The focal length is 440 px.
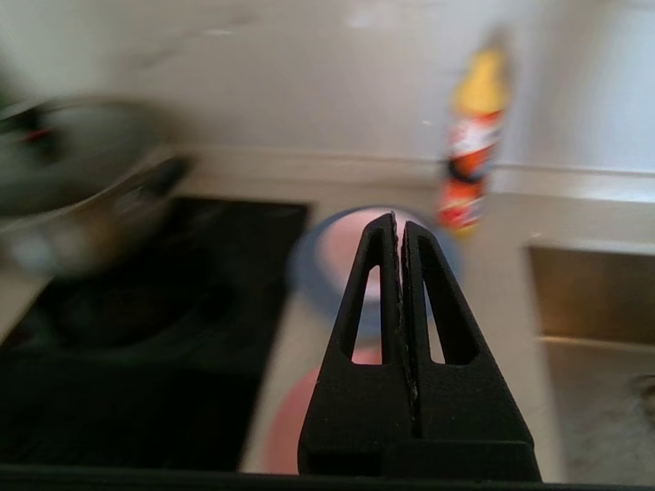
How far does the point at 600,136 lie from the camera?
1.858 feet

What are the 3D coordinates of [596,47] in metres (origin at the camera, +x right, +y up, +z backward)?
(0.309, 0.228, -0.489)

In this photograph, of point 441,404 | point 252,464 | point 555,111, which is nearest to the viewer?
point 441,404

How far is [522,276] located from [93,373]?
514mm

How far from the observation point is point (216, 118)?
0.638m

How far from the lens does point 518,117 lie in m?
0.567

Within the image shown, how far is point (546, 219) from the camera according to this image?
0.611 m

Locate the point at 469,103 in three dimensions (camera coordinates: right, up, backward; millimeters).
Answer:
(141, 141, -432)

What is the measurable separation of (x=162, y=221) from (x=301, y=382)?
0.318m

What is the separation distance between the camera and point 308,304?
51.5cm

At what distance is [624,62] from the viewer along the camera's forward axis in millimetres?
495

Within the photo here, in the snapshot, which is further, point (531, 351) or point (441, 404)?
point (531, 351)

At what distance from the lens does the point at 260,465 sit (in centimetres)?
38.7

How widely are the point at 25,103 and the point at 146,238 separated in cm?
28.2

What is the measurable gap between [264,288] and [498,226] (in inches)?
13.07

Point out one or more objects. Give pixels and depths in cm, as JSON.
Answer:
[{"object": "grey-blue plate", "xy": [306, 279], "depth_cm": 52.7}]

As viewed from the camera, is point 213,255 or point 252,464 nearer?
point 252,464

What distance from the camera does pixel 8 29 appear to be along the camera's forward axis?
1.896 ft
